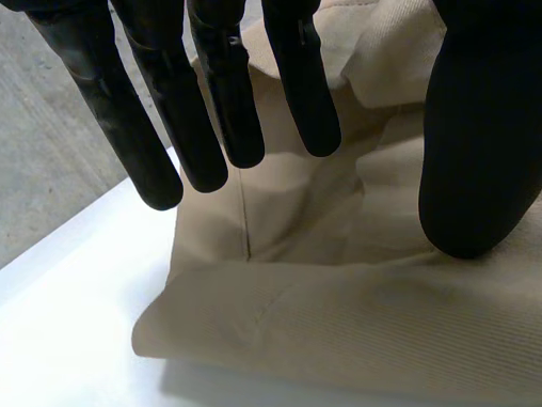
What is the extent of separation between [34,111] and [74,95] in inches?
1.83

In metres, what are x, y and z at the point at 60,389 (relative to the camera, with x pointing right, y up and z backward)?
(-0.122, -0.108, -0.241)

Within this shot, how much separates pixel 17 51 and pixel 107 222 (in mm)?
211

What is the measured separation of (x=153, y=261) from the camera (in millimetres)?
330

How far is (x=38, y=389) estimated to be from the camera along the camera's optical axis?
0.815ft

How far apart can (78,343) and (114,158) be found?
0.971ft

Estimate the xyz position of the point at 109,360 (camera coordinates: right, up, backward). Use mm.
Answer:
(-96, -93, -247)

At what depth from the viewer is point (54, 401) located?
0.234m

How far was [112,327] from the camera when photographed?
275 millimetres

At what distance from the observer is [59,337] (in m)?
0.288

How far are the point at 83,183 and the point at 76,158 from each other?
0.096ft

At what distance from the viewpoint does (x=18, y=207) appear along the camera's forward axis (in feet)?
1.523

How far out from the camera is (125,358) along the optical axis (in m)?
0.244

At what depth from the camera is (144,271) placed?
1.052ft

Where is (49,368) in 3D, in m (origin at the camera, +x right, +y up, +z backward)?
(-0.139, -0.103, -0.262)

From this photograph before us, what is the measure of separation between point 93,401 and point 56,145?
1.134 ft

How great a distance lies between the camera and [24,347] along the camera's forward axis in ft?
0.962
